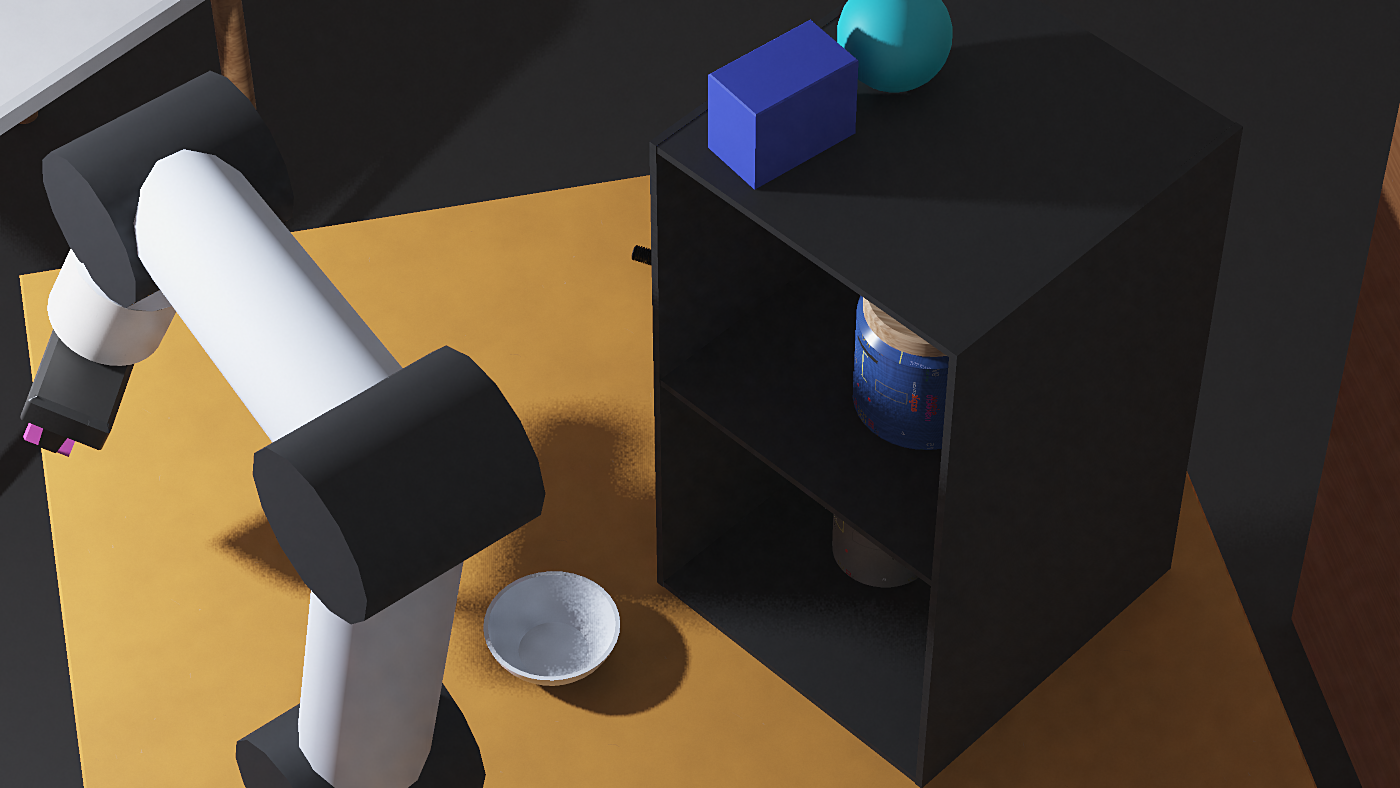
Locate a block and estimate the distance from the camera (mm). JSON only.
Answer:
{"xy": [782, 104], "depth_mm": 1916}

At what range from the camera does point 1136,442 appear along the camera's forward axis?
2128mm

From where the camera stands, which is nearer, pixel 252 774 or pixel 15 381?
pixel 252 774

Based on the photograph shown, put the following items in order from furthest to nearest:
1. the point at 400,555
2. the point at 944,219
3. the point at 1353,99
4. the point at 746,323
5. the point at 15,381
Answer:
the point at 1353,99 > the point at 15,381 > the point at 746,323 > the point at 944,219 > the point at 400,555

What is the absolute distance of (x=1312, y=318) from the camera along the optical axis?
134.79 inches

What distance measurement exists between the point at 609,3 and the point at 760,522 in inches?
59.48

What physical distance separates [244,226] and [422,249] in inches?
22.55

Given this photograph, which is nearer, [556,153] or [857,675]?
[857,675]

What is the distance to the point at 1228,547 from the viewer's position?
3.233 m

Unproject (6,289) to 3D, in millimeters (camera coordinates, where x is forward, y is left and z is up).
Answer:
(3453, 697, 105)

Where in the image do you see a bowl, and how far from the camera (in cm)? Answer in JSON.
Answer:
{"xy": [551, 627], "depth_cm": 225.8}

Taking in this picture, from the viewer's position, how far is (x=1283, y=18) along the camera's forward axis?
3.712m

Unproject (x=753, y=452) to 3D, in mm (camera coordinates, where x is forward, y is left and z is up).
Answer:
(2094, -33, -36)

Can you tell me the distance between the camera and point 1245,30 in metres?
3.699

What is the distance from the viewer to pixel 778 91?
191.9 centimetres

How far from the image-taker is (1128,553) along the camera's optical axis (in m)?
2.222

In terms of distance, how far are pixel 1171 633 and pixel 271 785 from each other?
0.614 m

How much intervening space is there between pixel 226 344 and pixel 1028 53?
510 mm

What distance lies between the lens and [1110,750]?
2.198 metres
